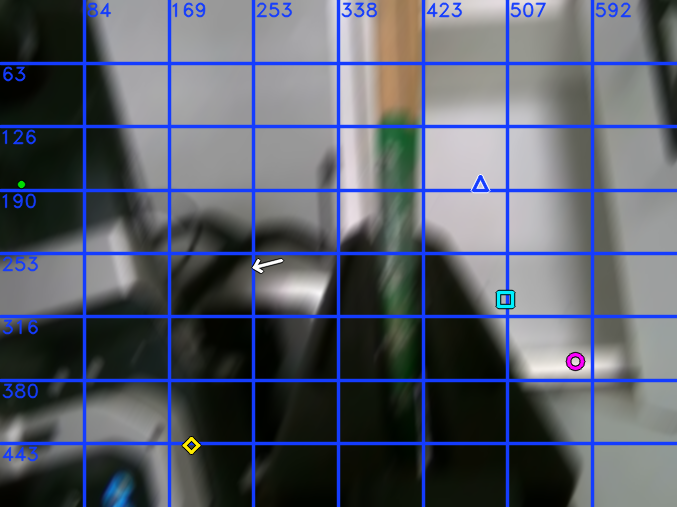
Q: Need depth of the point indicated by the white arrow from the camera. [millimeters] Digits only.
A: 681
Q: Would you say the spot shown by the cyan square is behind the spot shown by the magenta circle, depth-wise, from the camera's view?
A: Yes
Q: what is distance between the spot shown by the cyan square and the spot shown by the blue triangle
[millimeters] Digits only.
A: 129
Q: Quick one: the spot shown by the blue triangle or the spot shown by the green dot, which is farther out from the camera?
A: spot shown by the blue triangle
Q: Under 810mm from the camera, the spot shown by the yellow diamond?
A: Yes
